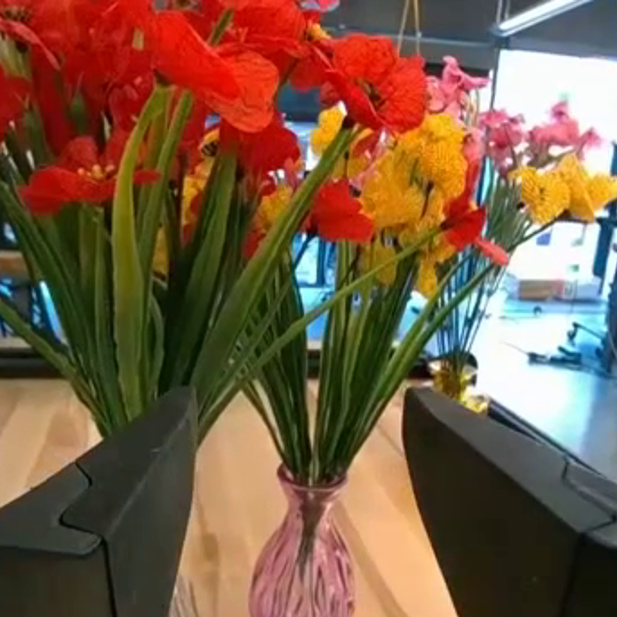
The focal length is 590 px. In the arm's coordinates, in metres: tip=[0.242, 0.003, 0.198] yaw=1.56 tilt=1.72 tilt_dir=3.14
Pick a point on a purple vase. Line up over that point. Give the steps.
Purple vase: at (304, 578)
Spot straight below the gripper: below the picture
Offset right in the picture ≈ 0.021 m
Offset up in the picture ≈ 0.159 m
Picture right, in the arm's axes = (cos(yaw), sin(yaw)) = (cos(1.56), sin(1.56)) = (0.011, 1.000)
Picture up, in the arm's axes = (-sin(yaw), cos(yaw)) = (-1.000, 0.011)
Move = offset right · picture right + offset up · picture up = 0.021 · (0.011, 1.000) + 0.159 · (-1.000, 0.011) = (-0.159, 0.023) m
New position = tip + move = (0.242, 0.003) + (-0.159, 0.023) = (0.083, 0.026) m
Length of the move = √((-0.159)² + 0.023²) = 0.161 m
Already lined up (within 0.02 m)? 0.161 ≥ 0.02, so no
